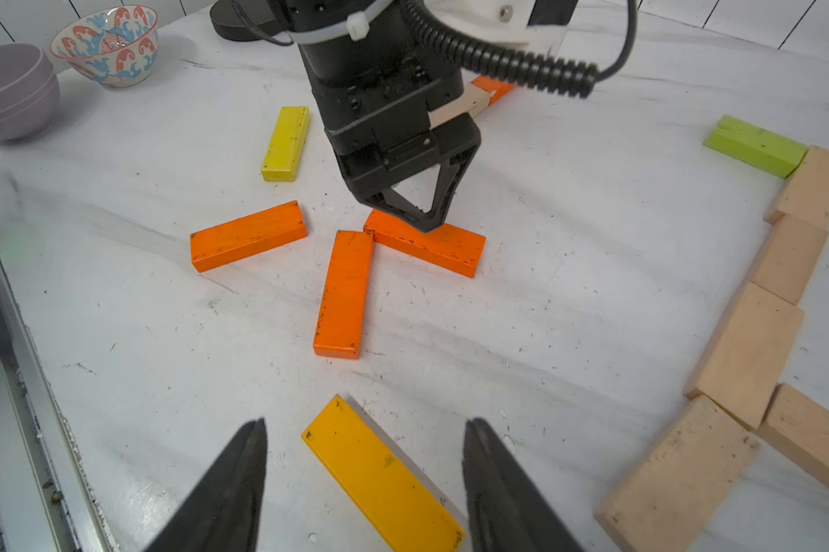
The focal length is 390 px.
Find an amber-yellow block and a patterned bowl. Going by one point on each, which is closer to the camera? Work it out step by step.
Amber-yellow block: at (407, 515), depth ≈ 19.1 cm
Patterned bowl: at (119, 30), depth ≈ 49.4 cm
Comparison: 19.1 < 49.4
Answer: amber-yellow block
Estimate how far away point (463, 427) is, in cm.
22.6
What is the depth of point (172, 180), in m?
0.37
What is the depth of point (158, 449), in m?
0.23
